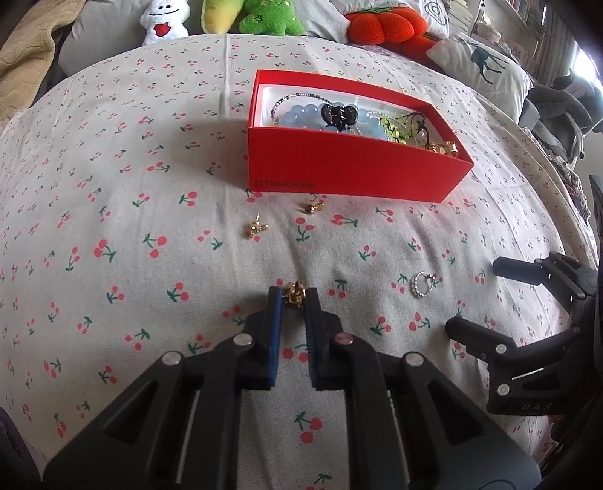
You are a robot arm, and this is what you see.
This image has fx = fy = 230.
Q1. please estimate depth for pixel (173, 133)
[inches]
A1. 6.9 in

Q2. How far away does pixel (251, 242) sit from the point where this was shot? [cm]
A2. 13.5 cm

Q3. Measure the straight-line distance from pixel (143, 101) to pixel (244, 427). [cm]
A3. 32.6 cm

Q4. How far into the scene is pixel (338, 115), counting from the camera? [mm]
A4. 144 mm

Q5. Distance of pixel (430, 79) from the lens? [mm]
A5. 357 mm

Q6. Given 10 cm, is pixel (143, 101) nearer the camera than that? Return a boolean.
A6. False

